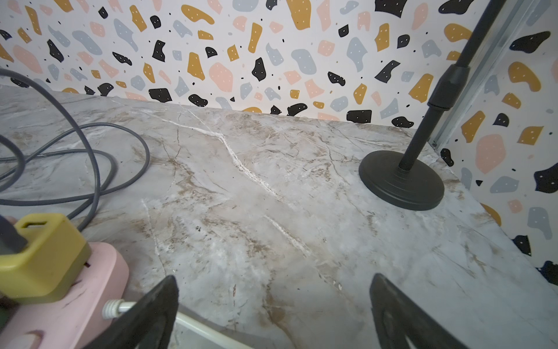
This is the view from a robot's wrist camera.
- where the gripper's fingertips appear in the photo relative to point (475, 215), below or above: Below.
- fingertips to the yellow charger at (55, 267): 0.16m.
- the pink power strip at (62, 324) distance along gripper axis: 0.01m.
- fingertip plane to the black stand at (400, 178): 0.18m.
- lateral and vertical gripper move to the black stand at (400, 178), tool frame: 0.17m to the right, 0.04m down.
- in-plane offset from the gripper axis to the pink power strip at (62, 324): 0.14m to the left, 0.05m down.
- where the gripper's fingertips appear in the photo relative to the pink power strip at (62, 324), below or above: Above.
